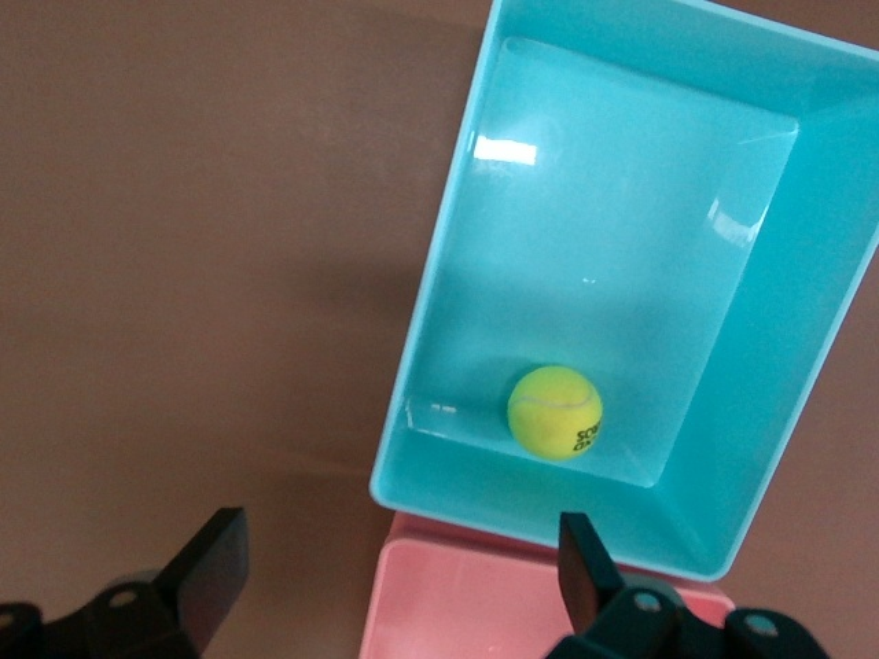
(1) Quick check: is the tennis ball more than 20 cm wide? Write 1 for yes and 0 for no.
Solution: 0
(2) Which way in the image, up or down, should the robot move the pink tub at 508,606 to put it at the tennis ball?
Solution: up
